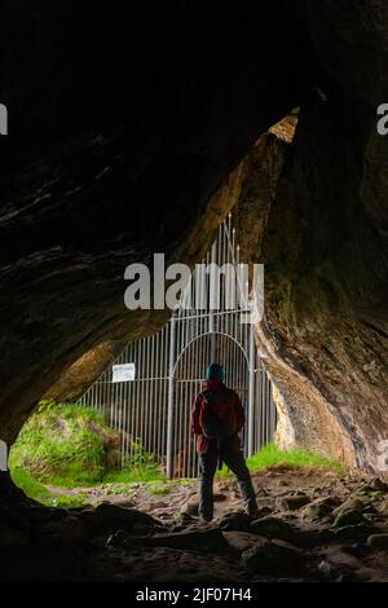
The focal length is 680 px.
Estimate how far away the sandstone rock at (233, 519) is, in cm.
630.1
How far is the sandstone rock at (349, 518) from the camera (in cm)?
635.5
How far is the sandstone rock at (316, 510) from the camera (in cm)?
713.7
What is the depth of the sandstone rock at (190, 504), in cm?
798.8
